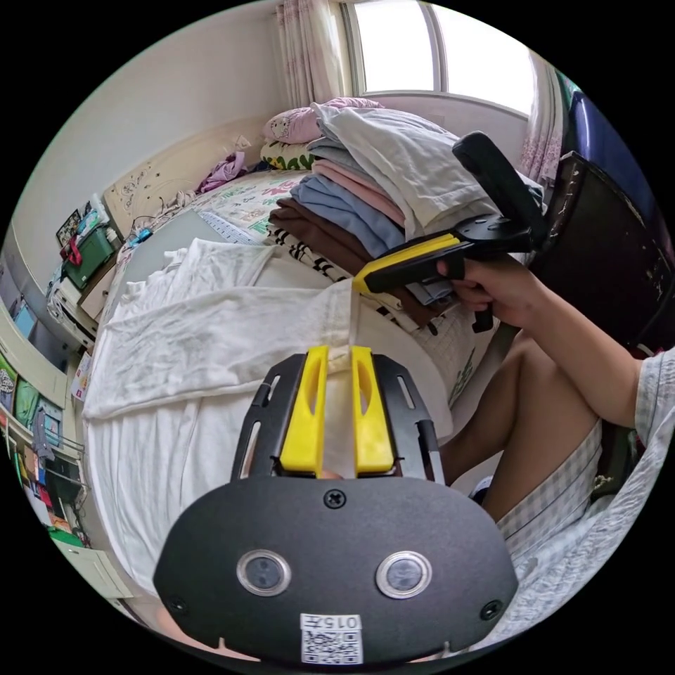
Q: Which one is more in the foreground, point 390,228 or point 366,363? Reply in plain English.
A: Point 366,363, I think.
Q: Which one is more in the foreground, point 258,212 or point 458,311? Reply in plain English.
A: Point 458,311, by the look of it.
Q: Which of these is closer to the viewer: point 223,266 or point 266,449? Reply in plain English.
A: Point 266,449 is closest.
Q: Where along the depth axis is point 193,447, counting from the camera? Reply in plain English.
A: It's 14.4 centimeters away.
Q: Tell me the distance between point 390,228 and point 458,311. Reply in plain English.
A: approx 14.7 centimeters
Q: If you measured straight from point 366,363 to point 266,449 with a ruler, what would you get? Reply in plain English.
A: approx 6.6 centimeters
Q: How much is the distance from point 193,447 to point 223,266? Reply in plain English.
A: I'd say 29.6 centimeters.
